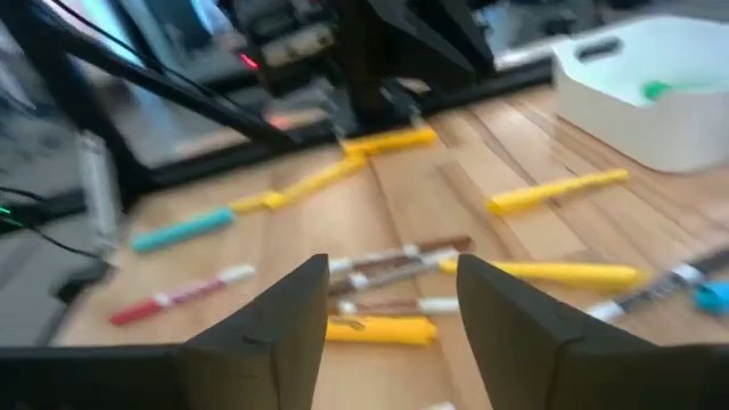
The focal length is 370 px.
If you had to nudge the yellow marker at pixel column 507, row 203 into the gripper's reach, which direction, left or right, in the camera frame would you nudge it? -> left
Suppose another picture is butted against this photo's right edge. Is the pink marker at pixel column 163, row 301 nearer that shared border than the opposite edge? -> no
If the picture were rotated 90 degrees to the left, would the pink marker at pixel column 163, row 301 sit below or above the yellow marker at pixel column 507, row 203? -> below
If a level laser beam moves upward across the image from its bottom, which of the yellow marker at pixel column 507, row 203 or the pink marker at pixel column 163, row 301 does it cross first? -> the pink marker
